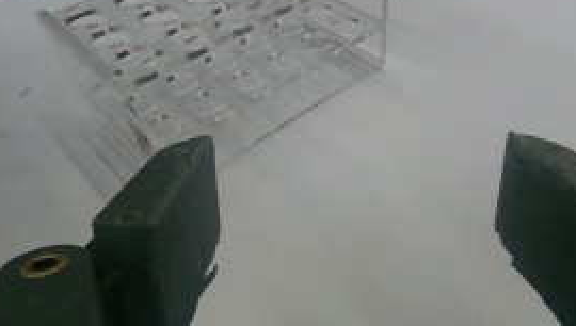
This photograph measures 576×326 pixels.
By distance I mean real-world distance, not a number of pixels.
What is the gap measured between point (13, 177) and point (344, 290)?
0.184 metres

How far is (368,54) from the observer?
0.926 ft

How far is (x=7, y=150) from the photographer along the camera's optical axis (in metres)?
0.269

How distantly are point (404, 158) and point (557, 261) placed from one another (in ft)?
0.507

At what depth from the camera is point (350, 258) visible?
0.195 metres

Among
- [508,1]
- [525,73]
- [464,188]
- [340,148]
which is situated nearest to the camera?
[464,188]

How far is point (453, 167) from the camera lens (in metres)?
0.224

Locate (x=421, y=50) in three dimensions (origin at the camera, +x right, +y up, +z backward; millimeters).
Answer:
(86, 73, -295)

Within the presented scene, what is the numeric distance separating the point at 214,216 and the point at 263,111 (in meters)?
0.159

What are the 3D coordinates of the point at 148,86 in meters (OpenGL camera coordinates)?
(-0.054, 0.030, -0.187)

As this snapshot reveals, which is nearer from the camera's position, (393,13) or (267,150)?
(267,150)

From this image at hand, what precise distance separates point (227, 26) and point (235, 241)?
9.5 centimetres

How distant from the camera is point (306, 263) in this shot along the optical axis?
19.7cm

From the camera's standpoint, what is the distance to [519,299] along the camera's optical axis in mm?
173

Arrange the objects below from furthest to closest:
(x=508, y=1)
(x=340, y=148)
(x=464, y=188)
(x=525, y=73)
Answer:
(x=508, y=1) → (x=525, y=73) → (x=340, y=148) → (x=464, y=188)

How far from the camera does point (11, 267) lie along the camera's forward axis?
0.229 ft

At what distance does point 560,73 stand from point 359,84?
0.120 meters

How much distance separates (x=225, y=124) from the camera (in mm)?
233

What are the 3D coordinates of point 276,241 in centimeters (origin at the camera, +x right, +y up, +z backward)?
(-0.5, -3.5, -20.6)

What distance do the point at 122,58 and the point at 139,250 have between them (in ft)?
0.477

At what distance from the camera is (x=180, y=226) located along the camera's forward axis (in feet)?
0.265

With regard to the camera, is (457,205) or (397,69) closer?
(457,205)

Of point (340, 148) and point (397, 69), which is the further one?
point (397, 69)
